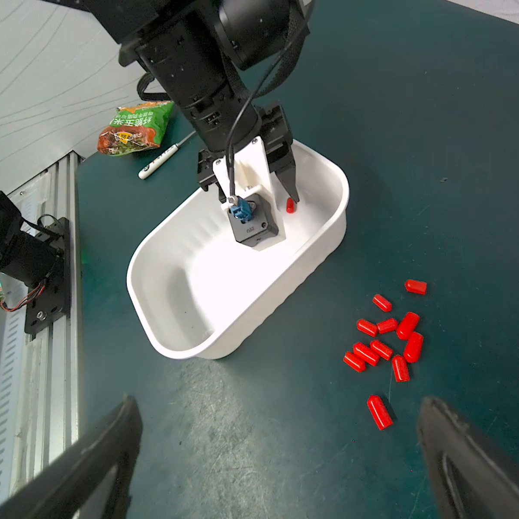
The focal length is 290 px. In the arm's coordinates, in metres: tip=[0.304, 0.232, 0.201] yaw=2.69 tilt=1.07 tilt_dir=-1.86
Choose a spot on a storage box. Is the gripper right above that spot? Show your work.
Storage box: at (338, 210)
Going straight down, the gripper lands at: (337, 446)
Gap right in the image: about 0.029 m
Gap up in the image: about 0.181 m
Image right, in the arm's axes = (cos(yaw), sin(yaw)) = (cos(2.69), sin(2.69)) = (-0.900, 0.436)
Image up, in the arm's axes = (-sin(yaw), cos(yaw)) = (-0.436, -0.900)
Move = gap right * image right + gap up * image up = 0.029 * (-0.900, 0.436) + 0.181 * (-0.436, -0.900) = (-0.105, -0.150) m
Target = tip + move = (0.304, 0.232) + (-0.105, -0.150) = (0.199, 0.082) m
Length of the move = sqrt((-0.105)^2 + (-0.150)^2) = 0.183 m
Lined up (within 0.02 m)? 0.183 >= 0.02, so no
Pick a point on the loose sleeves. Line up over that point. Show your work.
Loose sleeves: at (382, 350)
Going straight down, the gripper lands at: (337, 446)
Gap right in the image: about 0.050 m
Gap up in the image: about 0.070 m
Image right, in the arm's axes = (cos(yaw), sin(yaw)) = (cos(2.69), sin(2.69)) = (-0.900, 0.436)
Image up, in the arm's axes = (-sin(yaw), cos(yaw)) = (-0.436, -0.900)
Move = gap right * image right + gap up * image up = 0.050 * (-0.900, 0.436) + 0.070 * (-0.436, -0.900) = (-0.076, -0.041) m
Target = tip + move = (0.304, 0.232) + (-0.076, -0.041) = (0.228, 0.191) m
Length of the move = sqrt((-0.076)^2 + (-0.041)^2) = 0.086 m
Already lined up (within 0.02 m)? 0.086 >= 0.02, so no
